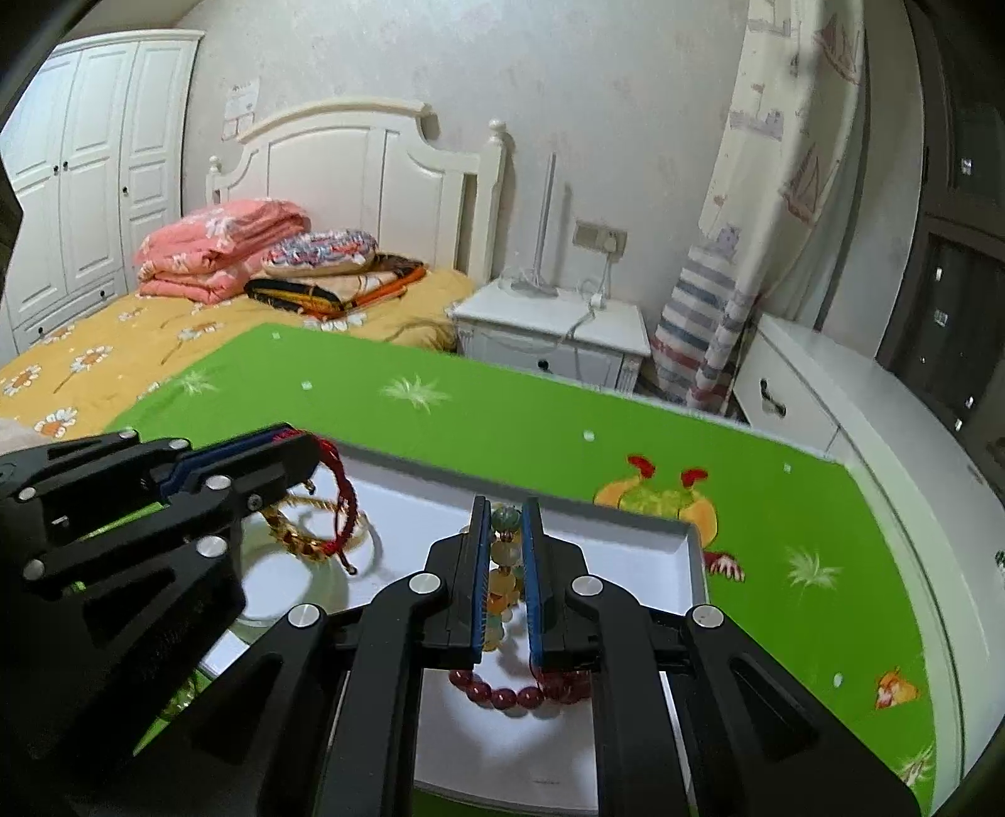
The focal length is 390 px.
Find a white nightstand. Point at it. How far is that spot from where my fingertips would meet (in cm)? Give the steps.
Where the fingertips would meet: at (508, 522), depth ≈ 12.9 cm
White nightstand: at (504, 327), depth ≈ 99.1 cm
Forward = object depth - fingertip depth = 99.1 - 12.9 = 86.2 cm
Right of the fingertips ≈ -0.4 cm
Down from the fingertips ≈ -26.4 cm
Distance = sqrt(forward^2 + right^2 + down^2) = sqrt(86.2^2 + (-0.4)^2 + (-26.4)^2) = 90.2 cm
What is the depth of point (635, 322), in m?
1.097
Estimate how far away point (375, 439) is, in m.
0.300
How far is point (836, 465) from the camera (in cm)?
34.0
